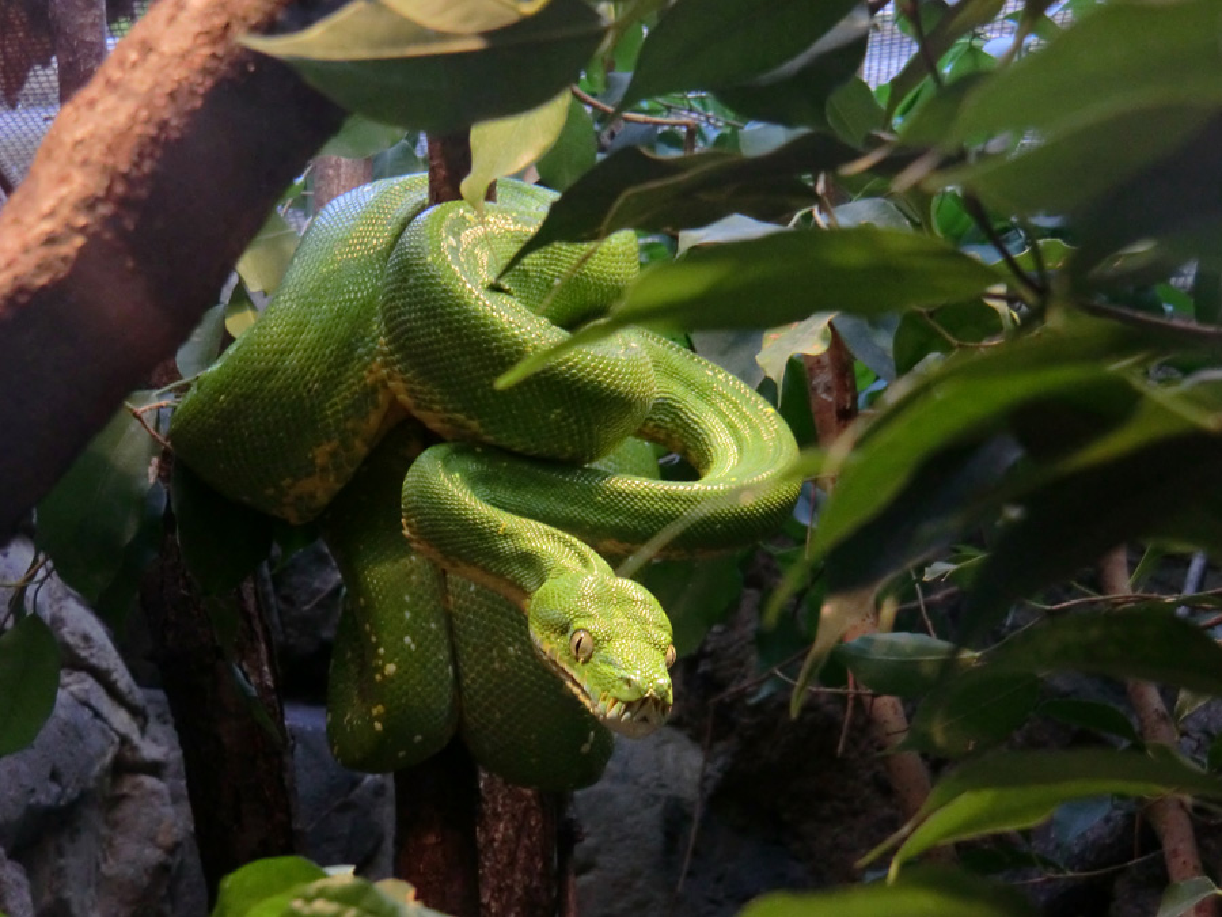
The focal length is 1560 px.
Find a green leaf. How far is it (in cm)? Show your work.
Pixel: (786, 284)
Edges: (497, 382), (990, 268)
Size in pixels = sqrt((990 - 497)^2 + (382 - 268)^2) = 506 px
Real size: about 14.0 cm
Depth = focal length * real size / size in pixels = 1560 * 14.0 / 506 = 43.2 cm
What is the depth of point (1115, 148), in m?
0.403
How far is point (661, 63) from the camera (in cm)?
47.1
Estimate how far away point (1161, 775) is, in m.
0.455
